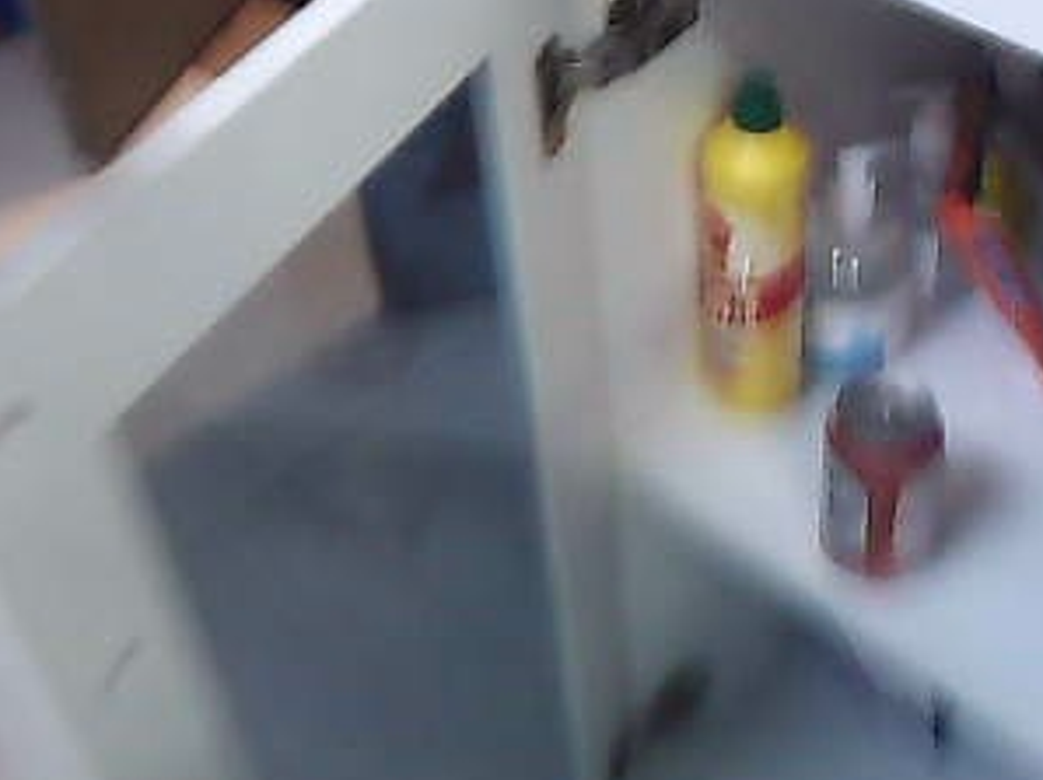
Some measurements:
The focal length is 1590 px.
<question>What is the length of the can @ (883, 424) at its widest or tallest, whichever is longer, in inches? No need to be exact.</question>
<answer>4 inches.</answer>
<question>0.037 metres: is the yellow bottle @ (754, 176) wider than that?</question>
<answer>Yes.</answer>
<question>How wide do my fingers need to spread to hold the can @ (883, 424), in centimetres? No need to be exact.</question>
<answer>6 centimetres.</answer>
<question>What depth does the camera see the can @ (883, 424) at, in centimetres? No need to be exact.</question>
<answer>85 centimetres.</answer>
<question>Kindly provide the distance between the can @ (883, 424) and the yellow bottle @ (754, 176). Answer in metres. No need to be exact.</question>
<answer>0.15 metres.</answer>
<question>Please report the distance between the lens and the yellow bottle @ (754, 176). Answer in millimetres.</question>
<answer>873 millimetres.</answer>
